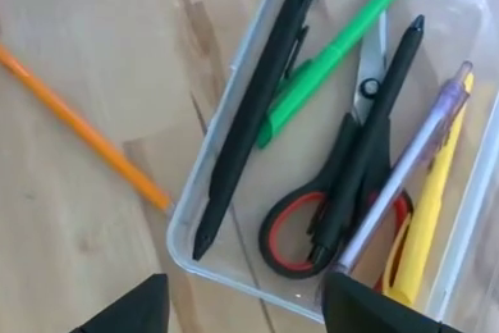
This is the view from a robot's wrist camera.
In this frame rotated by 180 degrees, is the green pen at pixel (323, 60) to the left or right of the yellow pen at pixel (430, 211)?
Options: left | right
right
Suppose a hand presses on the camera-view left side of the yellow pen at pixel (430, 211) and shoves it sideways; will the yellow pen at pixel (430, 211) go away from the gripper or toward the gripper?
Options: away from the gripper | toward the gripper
away from the gripper
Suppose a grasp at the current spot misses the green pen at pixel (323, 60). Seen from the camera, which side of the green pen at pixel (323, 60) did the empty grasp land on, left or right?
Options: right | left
left
